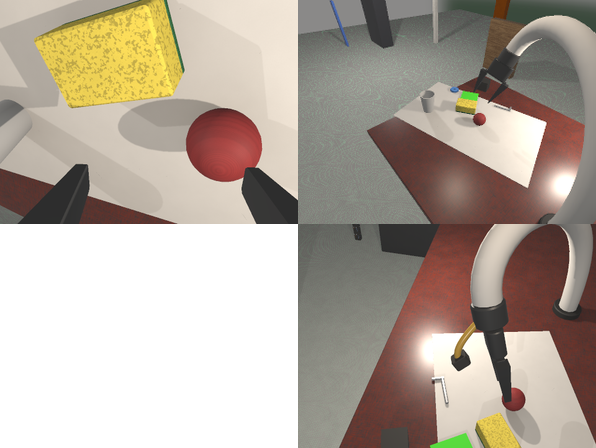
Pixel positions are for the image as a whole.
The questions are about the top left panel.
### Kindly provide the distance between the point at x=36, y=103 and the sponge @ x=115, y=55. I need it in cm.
About 15.9 centimeters.

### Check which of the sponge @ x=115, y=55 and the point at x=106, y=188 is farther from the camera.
The point at x=106, y=188, I'd say.

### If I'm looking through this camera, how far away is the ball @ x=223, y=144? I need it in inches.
6.6 inches or so.

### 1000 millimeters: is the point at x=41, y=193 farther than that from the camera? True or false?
False

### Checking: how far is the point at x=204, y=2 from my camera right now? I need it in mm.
169 millimeters from the camera.

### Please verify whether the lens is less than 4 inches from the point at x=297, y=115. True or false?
False

